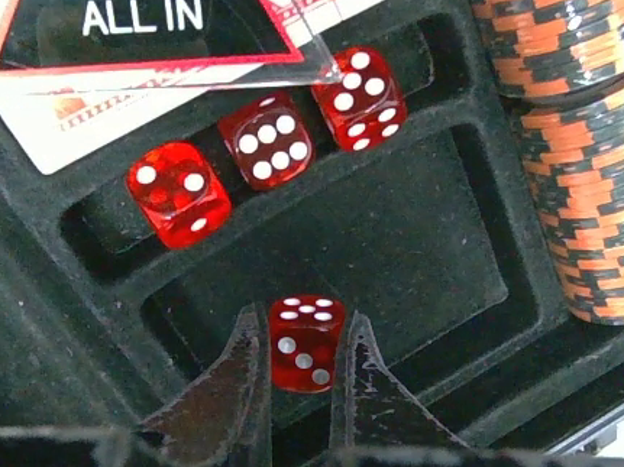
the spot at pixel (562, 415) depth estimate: 16.9 centimeters
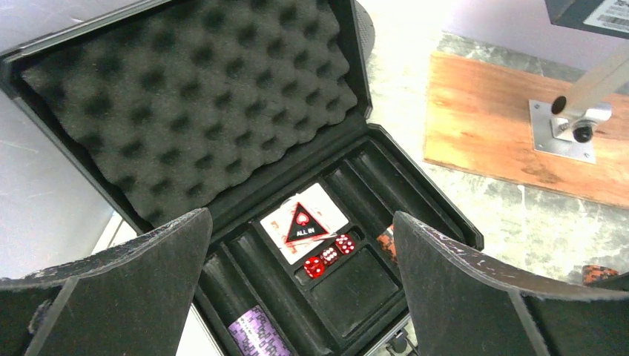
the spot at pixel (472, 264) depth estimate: 8.4 centimeters
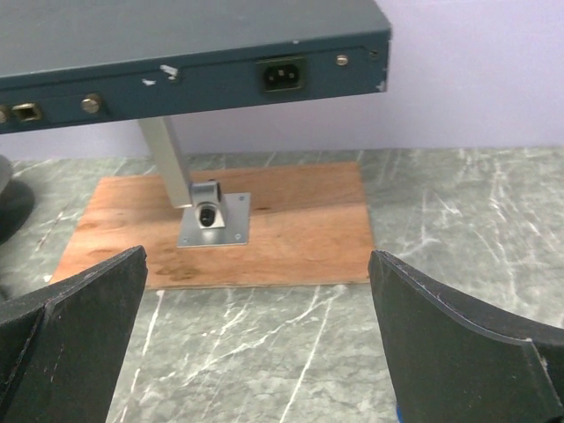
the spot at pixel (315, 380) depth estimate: 40.8 centimeters
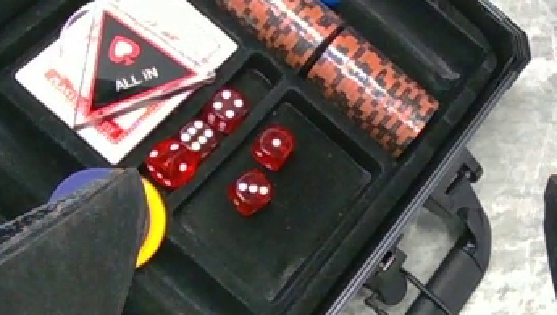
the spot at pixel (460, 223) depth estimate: 39.6 centimeters
